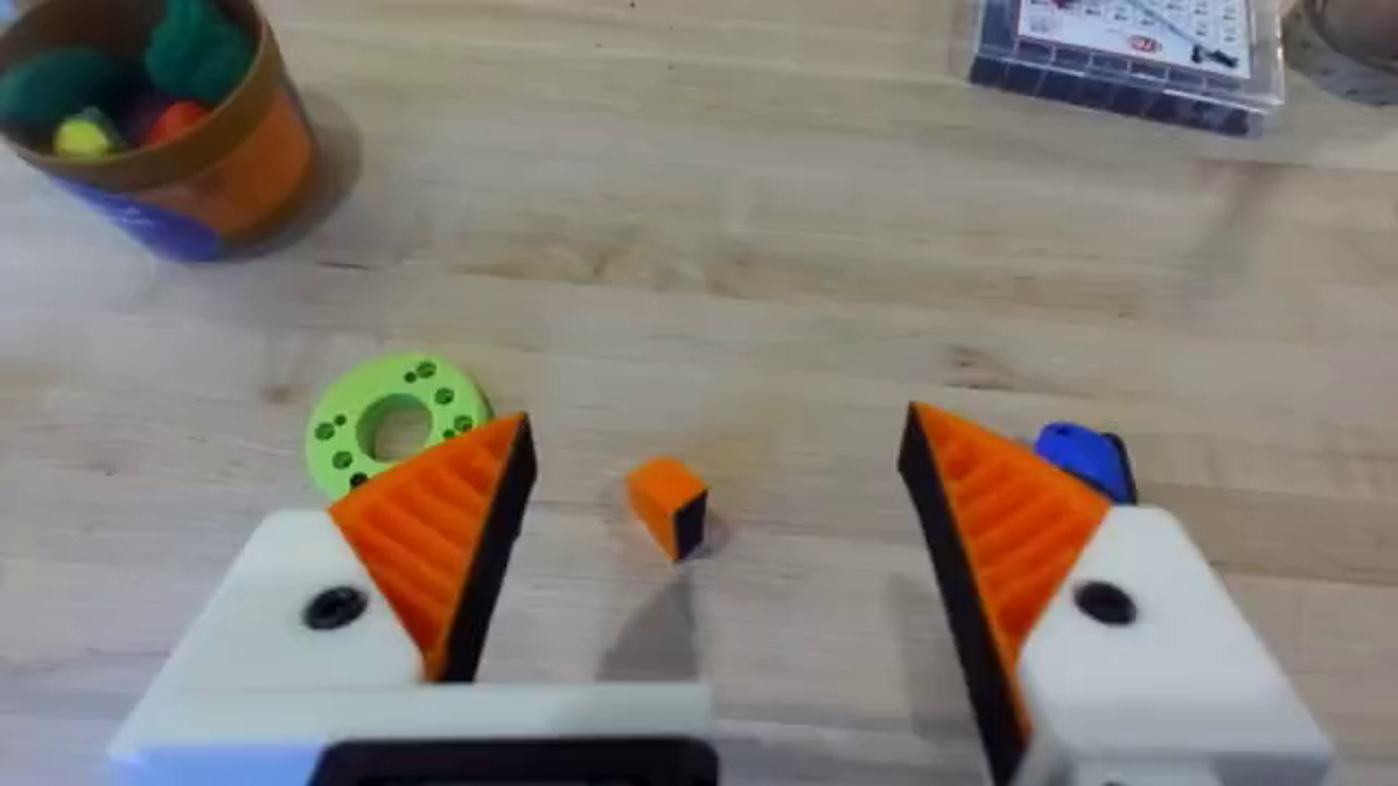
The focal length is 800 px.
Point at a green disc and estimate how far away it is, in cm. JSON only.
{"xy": [389, 383], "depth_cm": 41.5}
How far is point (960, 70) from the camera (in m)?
0.55
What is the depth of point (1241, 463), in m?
0.43
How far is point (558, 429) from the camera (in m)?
0.43
